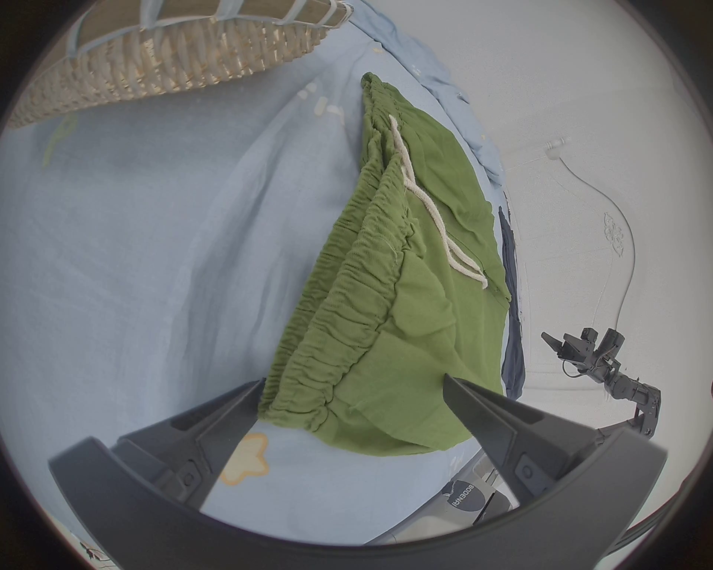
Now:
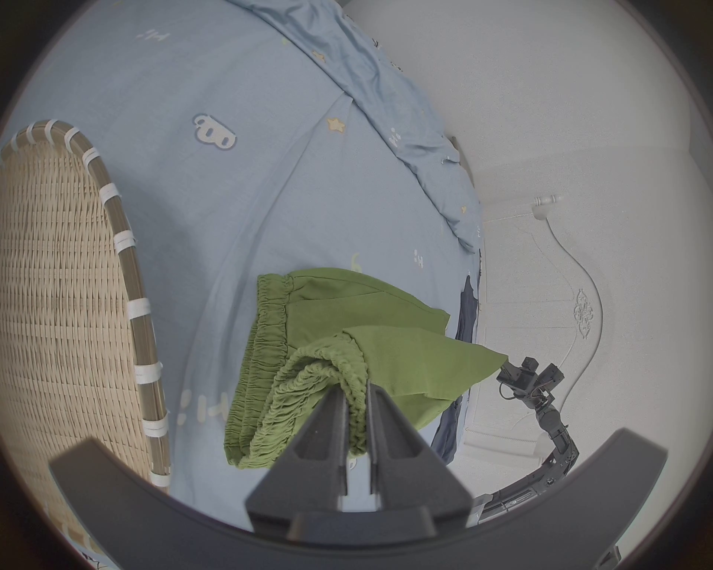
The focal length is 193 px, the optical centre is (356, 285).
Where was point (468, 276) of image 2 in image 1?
[500, 207]
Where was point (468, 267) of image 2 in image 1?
[498, 199]
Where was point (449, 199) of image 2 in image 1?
[469, 126]
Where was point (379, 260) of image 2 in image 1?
hidden
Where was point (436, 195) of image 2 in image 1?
[457, 120]
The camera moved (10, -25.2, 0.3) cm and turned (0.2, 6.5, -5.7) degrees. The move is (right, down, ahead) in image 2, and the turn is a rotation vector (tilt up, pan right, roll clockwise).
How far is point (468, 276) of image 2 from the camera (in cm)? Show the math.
Match in image 1: (500, 207)
Lens distortion: too large to triangulate
Depth: about 77.6 cm
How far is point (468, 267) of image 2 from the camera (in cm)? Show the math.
Match in image 1: (498, 199)
Lens distortion: too large to triangulate
Depth: about 80.5 cm
